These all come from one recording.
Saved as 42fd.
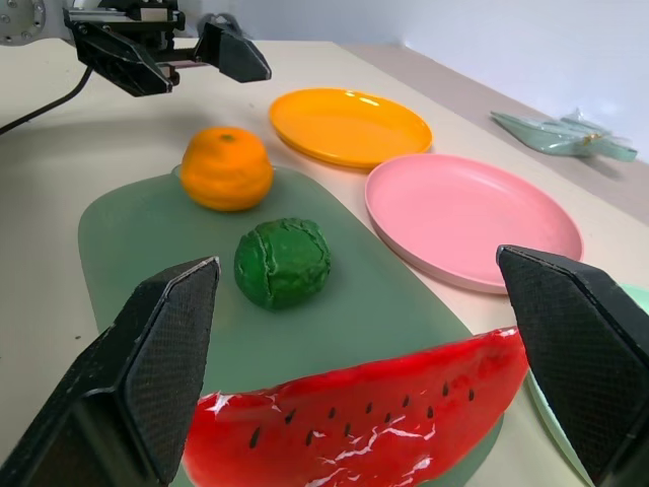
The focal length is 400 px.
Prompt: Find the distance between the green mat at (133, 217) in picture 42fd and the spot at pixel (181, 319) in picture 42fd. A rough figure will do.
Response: 0.28 m

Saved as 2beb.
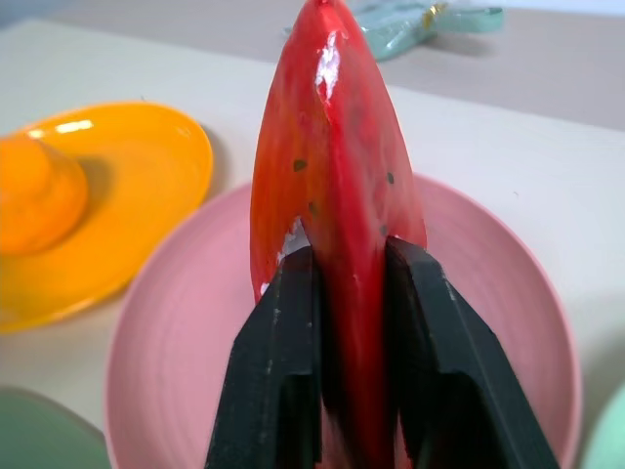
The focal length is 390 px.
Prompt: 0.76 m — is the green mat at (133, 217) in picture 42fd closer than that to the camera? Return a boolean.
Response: true

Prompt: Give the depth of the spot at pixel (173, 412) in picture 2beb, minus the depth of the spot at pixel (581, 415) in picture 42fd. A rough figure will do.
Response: 0.11 m

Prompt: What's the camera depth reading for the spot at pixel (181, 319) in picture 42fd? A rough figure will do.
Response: 0.08 m

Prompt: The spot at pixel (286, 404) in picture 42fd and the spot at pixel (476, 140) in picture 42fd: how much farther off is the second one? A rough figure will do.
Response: 0.43 m

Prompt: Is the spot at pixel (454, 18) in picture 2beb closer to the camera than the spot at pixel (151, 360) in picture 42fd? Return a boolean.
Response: false

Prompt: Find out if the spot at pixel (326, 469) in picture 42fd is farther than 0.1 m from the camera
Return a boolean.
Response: true

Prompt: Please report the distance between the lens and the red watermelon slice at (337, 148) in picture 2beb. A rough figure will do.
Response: 0.07 m

